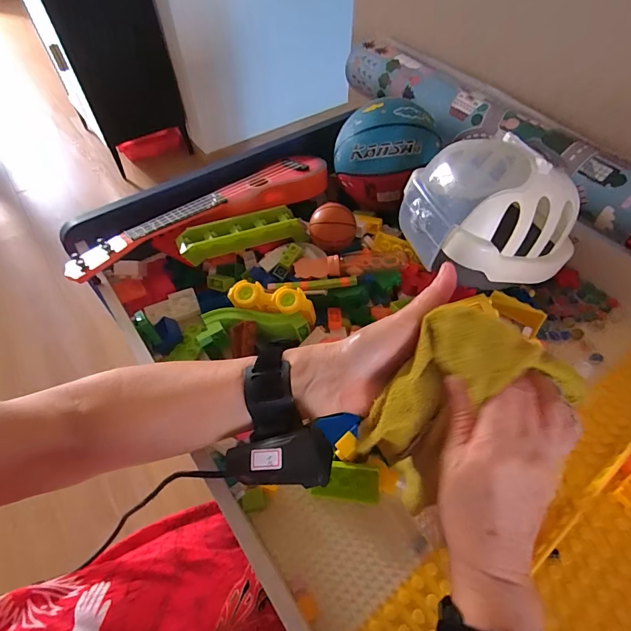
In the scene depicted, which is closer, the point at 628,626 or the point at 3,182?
the point at 628,626

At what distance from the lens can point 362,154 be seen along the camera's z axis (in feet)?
1.606

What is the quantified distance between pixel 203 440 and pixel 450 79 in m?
0.585

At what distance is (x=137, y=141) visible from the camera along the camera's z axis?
181.3cm

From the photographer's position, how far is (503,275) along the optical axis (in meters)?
0.406

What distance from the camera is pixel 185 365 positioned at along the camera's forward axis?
31.4 cm

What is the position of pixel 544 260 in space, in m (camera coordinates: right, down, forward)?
(0.251, -0.060, 0.419)

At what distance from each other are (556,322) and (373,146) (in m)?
0.319

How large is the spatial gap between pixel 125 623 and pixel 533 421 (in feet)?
1.378

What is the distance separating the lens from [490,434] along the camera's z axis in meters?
0.227

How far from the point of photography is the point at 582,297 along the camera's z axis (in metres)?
0.513

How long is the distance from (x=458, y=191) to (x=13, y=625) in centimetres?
68.5

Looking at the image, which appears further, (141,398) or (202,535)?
(202,535)

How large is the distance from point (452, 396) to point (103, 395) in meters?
0.253

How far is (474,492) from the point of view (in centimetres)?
22.7

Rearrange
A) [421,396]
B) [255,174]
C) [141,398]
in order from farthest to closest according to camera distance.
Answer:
[255,174], [141,398], [421,396]

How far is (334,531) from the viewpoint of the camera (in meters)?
0.345

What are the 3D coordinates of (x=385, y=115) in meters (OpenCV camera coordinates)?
(0.088, -0.251, 0.481)

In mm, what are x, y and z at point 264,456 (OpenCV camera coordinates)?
(-36, 99, 270)

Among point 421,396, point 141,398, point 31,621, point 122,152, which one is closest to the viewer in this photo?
point 421,396

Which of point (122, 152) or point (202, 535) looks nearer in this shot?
point (202, 535)

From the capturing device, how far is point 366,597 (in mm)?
315

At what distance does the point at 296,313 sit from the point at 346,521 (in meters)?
0.210
